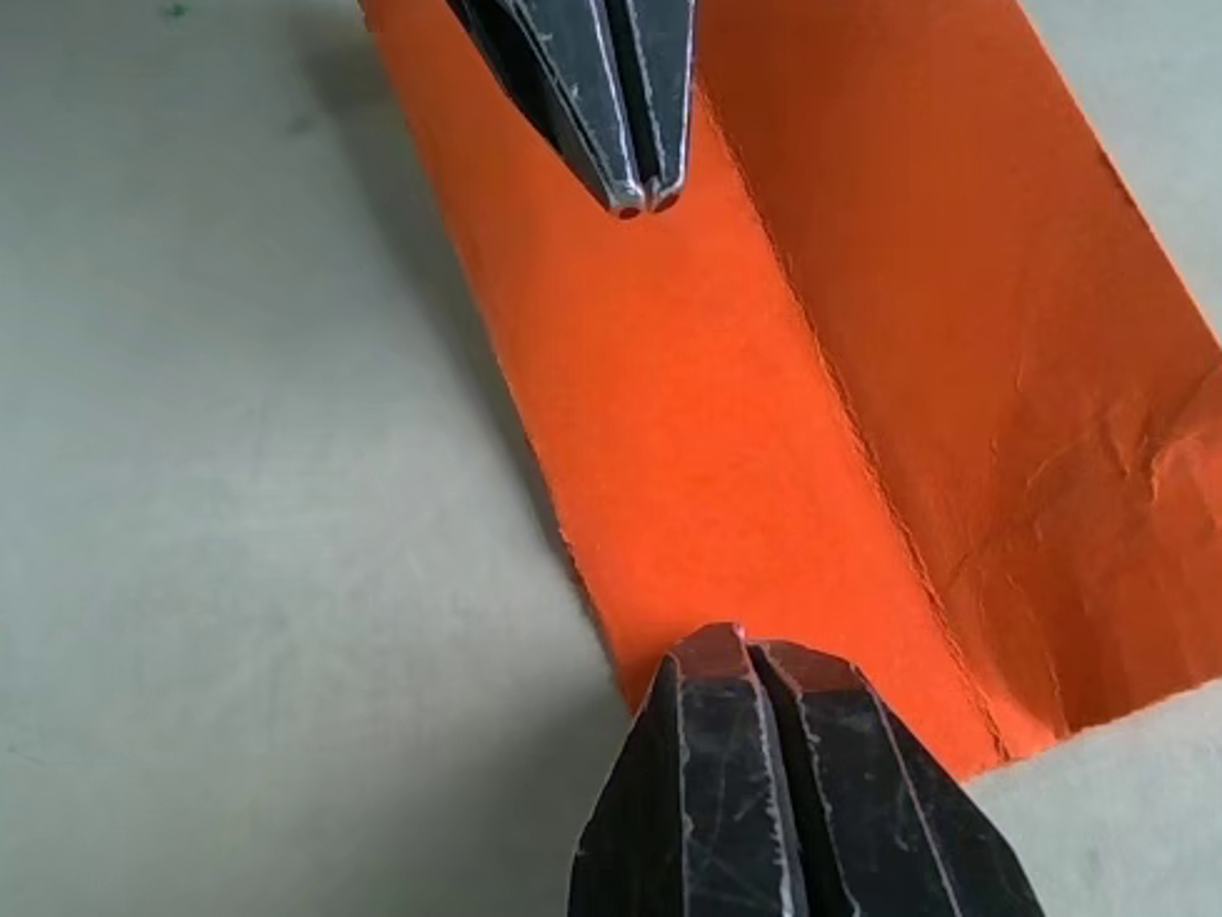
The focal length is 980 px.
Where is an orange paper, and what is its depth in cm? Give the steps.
Position in the image: (893, 403)
Edges: (524, 418), (1122, 184)
Span in the image = √((1122 − 524)² + (418 − 184)²) = 642 px
True span ≈ 7.3 cm
Distance = focal length × true span ÷ span in the image = 980 × 7.3 ÷ 642 = 11.1 cm
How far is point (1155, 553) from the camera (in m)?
0.099
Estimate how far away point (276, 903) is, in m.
0.100
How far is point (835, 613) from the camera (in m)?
0.112
